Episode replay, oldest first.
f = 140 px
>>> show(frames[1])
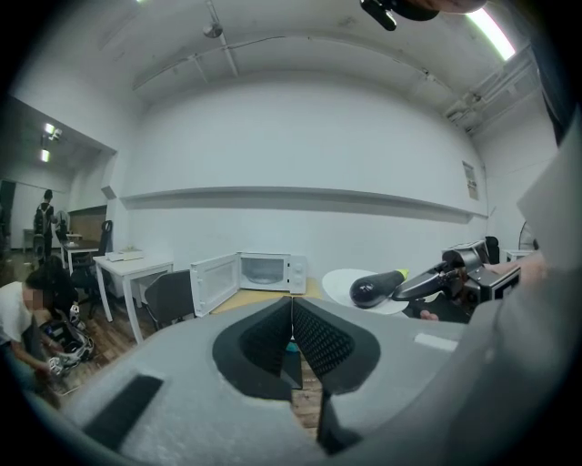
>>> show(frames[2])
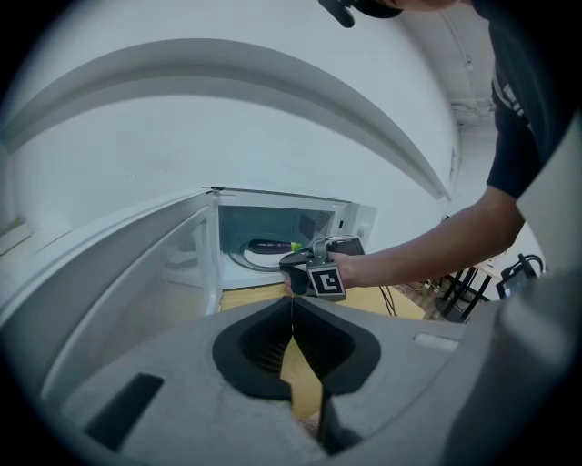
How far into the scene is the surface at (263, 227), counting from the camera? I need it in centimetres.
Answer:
Depth: 55.0 cm.
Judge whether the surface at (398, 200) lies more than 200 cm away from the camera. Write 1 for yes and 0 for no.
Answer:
0
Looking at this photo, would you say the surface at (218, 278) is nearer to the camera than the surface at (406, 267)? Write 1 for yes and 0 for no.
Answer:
0
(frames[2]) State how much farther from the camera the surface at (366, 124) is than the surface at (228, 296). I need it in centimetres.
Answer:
35.3 cm behind.
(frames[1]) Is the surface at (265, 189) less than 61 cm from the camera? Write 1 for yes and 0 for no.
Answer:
0
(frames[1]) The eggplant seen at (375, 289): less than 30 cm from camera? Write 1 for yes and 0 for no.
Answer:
1
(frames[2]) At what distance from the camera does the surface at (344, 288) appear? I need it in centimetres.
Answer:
20.2 cm.
